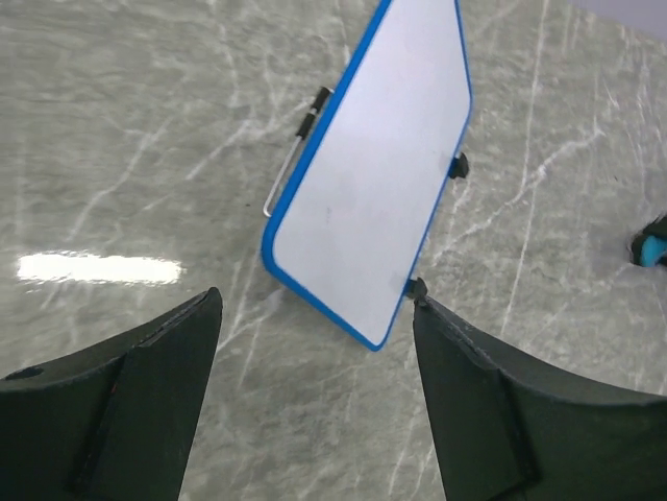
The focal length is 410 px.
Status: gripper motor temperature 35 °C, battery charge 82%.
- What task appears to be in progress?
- The open gripper appears to be positioned near a blue-bordered white board, although the exact task is not clear.
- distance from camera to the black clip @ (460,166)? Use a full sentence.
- The range from the camera to the black clip @ (460,166) is 17.0in.
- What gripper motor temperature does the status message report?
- The reported gripper motor temperature is 35 °C.
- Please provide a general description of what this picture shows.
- The picture shows a white board with a blue border lying on a grey, marble-patterned surface, with a slender black-and-white object along its left side, small black pieces along its right edge, and two dark gripper fingers in the foreground.
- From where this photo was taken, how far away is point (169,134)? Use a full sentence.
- Point (169,134) is at a depth of 14.1in.
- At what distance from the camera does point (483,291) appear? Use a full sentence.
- The camera's distance to point (483,291) comes out to 18.0in.
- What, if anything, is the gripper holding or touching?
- Nothing that is visible.
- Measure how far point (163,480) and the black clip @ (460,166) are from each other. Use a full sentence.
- A string stretched from point (163,480) to the black clip @ (460,166) would measure 16.0in.
